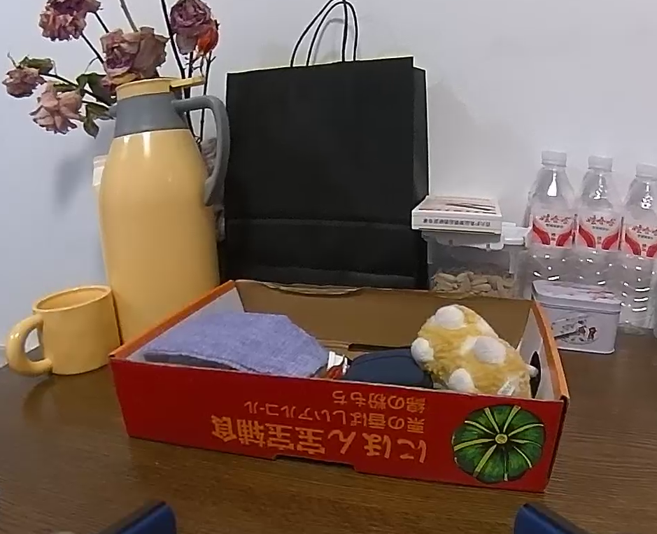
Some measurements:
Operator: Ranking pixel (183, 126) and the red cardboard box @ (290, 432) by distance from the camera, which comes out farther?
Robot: pixel (183, 126)
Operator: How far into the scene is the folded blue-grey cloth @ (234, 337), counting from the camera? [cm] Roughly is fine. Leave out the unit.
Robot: 40
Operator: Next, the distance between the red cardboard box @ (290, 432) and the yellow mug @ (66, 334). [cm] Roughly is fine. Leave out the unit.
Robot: 31
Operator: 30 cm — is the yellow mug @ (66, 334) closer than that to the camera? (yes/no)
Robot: no
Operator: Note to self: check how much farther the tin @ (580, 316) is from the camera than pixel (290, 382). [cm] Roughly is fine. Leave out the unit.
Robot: 21
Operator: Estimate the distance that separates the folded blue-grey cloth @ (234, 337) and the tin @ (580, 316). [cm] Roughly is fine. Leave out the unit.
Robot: 39
